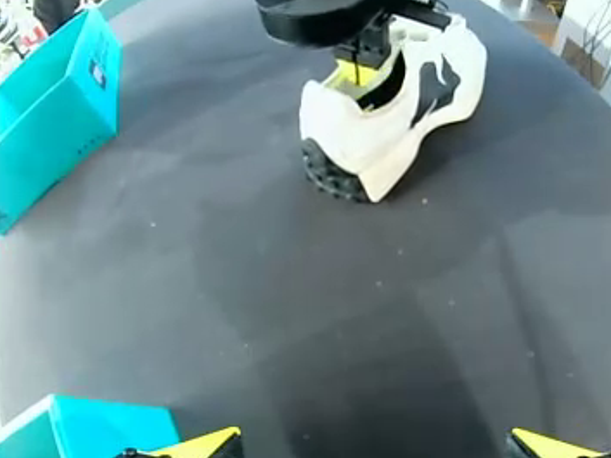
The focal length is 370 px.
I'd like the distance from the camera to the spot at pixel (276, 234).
Approx. 355 millimetres.
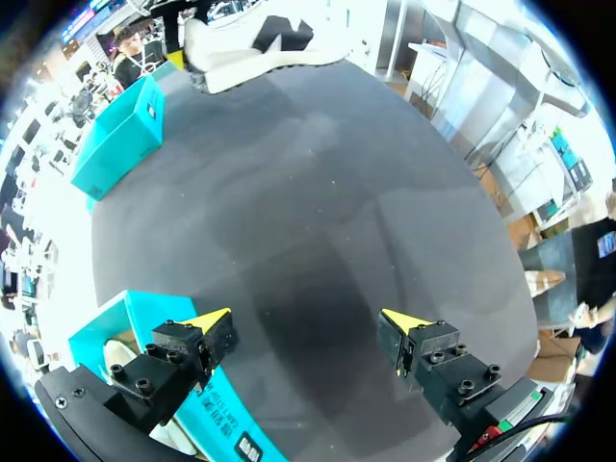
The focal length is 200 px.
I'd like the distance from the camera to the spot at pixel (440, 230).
Approx. 309 millimetres.
